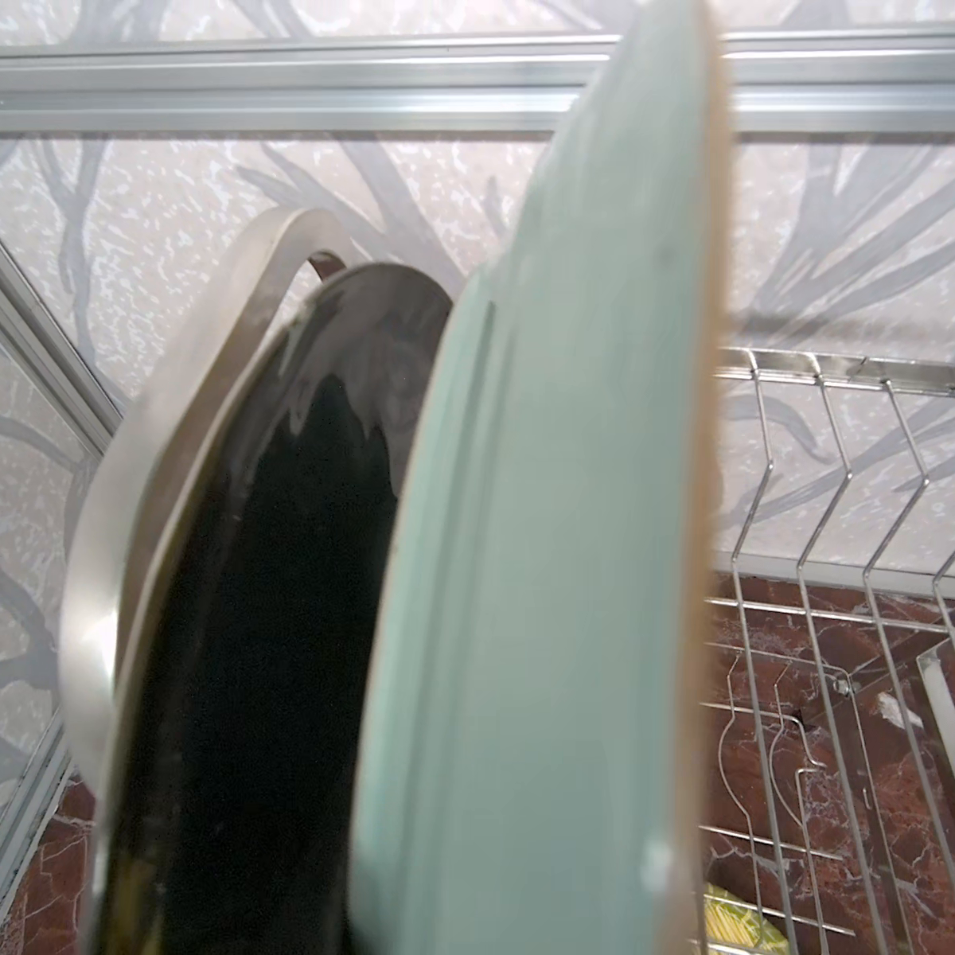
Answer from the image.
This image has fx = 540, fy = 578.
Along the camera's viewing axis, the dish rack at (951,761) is 28.4 centimetres out.
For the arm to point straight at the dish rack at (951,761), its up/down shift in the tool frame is 16.6 centimetres down.
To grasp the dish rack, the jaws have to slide right.
